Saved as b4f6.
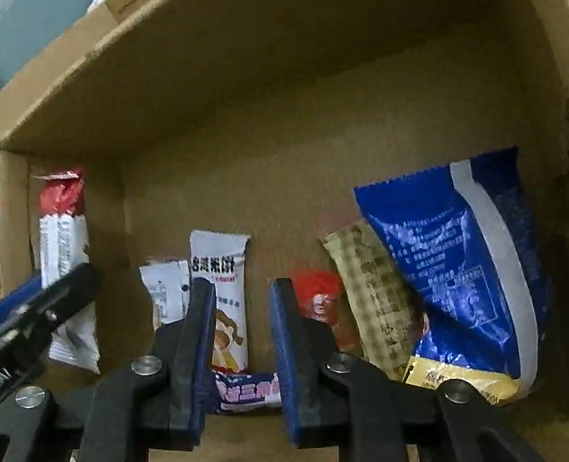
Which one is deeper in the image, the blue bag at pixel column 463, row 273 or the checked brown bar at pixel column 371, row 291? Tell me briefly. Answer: The checked brown bar is further away.
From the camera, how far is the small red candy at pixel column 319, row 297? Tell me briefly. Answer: Estimated at 0.186 meters.
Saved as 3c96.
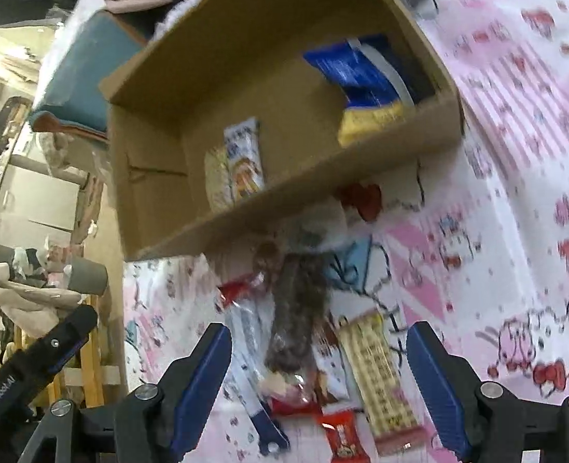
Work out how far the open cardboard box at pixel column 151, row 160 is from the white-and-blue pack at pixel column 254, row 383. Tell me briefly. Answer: That's roughly 0.248 meters.
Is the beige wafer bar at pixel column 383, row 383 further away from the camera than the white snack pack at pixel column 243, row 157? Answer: Nope.
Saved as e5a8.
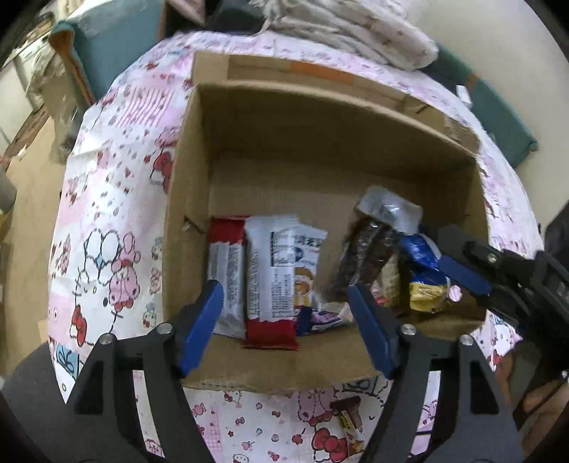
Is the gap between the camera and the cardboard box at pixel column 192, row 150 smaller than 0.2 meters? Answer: Yep.
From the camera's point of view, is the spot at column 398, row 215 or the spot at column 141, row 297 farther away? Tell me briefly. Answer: The spot at column 398, row 215 sits farther back.
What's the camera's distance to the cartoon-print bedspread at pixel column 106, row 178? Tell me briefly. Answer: I'd estimate 0.213 meters.
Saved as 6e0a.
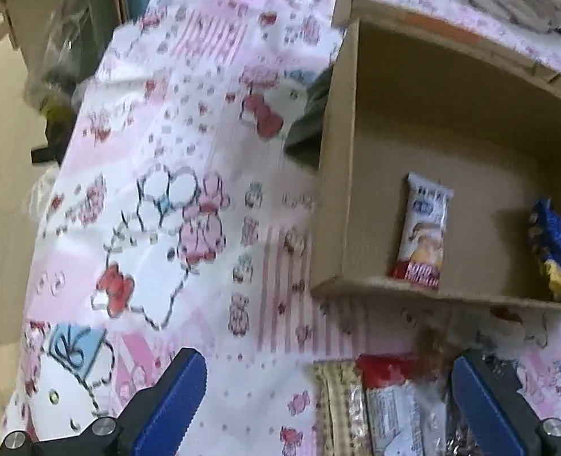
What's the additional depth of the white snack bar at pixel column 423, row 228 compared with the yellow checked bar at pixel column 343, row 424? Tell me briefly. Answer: The white snack bar at pixel column 423, row 228 is farther by 0.068 meters.
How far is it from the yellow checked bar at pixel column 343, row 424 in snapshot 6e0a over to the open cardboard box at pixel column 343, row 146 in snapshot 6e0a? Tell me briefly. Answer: Close to 0.172 meters.
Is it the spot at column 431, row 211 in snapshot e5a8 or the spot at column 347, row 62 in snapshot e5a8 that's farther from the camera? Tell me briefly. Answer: I think the spot at column 347, row 62 in snapshot e5a8.
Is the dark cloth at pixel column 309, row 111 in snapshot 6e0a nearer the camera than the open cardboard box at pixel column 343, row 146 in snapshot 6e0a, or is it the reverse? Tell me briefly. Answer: The open cardboard box is the nearer one.
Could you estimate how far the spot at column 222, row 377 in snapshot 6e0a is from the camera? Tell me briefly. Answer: 0.214 meters.
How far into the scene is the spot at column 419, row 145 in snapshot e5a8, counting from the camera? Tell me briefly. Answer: Somewhere near 0.169 meters.
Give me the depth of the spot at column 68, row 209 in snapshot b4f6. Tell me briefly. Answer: Depth: 0.170 meters.
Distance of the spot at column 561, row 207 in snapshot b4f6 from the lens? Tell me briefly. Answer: It's 0.120 meters away.
